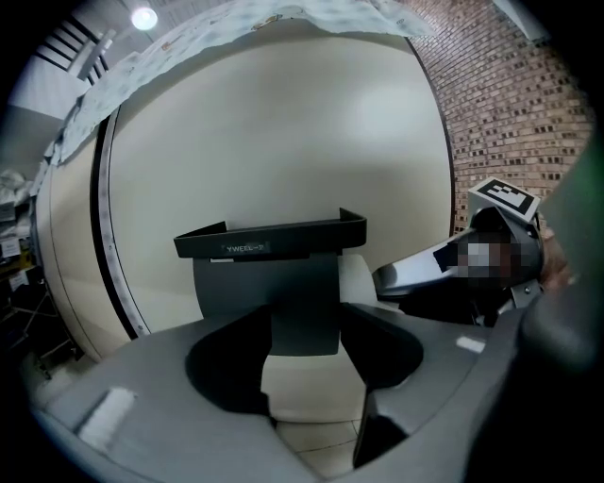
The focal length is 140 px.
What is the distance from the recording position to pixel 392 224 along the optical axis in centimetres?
19.6

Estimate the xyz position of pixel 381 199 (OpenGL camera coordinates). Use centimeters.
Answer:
(11.5, 5.8, -18.9)

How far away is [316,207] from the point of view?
19.6 centimetres

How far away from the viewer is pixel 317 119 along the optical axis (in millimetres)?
170

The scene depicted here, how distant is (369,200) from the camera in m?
0.190

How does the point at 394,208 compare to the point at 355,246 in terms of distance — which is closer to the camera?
the point at 355,246

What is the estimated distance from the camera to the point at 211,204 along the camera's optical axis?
20.3cm

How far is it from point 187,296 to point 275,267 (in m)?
0.291

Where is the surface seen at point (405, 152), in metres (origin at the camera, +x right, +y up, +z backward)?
(0.157, 0.134, -0.172)

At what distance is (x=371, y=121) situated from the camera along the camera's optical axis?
0.165 metres

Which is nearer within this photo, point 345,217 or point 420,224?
point 345,217

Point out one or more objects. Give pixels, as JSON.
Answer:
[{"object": "white toilet paper roll", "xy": [357, 279]}]

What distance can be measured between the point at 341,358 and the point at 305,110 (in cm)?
47.2

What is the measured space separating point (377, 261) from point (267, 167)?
219 millimetres

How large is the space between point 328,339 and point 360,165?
0.212m

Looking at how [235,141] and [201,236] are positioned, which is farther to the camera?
[235,141]

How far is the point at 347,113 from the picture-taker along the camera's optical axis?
165 mm

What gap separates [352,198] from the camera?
0.627ft
